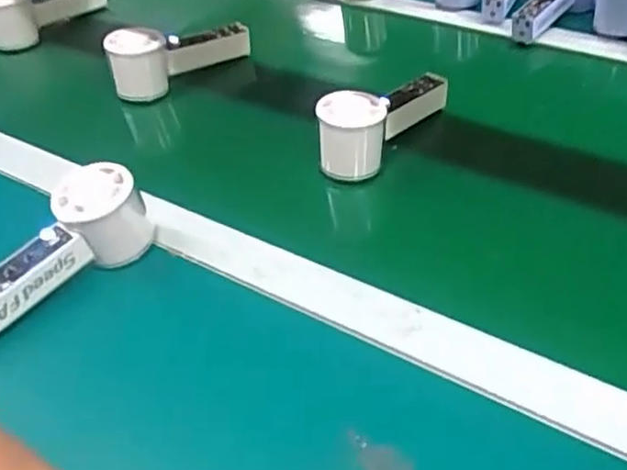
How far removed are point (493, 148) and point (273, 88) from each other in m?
0.27

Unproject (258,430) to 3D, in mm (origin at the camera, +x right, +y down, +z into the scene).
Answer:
(-33, 118, 424)

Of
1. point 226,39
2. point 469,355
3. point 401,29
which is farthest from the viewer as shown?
point 401,29

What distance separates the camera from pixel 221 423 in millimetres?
439

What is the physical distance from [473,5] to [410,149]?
12.34 inches

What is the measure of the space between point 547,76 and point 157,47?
1.418ft

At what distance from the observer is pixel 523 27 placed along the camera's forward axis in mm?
718

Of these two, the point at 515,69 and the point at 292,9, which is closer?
the point at 515,69

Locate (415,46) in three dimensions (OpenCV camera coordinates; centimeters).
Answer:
(12.6, -23.2, 83.2)

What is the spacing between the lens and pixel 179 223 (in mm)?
564

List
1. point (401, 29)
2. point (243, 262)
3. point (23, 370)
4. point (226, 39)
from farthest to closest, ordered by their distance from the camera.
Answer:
point (401, 29), point (226, 39), point (243, 262), point (23, 370)

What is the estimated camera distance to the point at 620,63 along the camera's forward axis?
2.346 feet

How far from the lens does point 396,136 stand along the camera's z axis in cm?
61.3

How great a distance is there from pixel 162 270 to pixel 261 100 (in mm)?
297

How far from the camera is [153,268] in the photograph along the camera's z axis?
52.6 centimetres

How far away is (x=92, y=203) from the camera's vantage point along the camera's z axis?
495mm

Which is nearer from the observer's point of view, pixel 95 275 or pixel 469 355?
pixel 469 355

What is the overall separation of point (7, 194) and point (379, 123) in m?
0.33

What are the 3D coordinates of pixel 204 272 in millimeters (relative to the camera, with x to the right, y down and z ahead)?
(-80, 27, 520)

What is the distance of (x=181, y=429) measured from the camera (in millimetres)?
444

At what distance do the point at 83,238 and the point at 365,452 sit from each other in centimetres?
24.9

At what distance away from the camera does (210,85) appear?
2.530 feet

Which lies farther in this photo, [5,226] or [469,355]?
[5,226]
